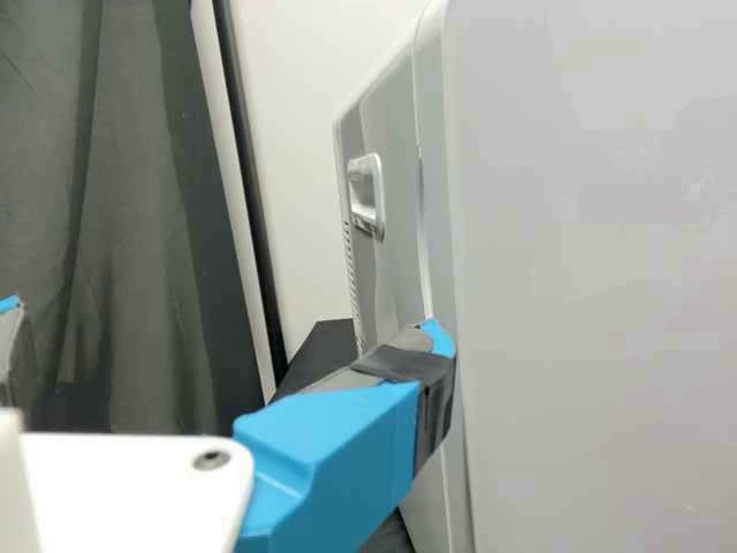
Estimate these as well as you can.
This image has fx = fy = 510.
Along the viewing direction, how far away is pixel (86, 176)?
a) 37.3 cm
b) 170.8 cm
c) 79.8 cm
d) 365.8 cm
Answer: c
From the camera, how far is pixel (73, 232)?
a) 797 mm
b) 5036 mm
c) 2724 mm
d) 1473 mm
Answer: a
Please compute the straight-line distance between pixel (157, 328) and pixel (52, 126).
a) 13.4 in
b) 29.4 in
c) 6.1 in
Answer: a
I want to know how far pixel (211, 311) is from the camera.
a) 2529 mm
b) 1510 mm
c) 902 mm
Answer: c
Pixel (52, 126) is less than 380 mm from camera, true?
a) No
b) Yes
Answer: a
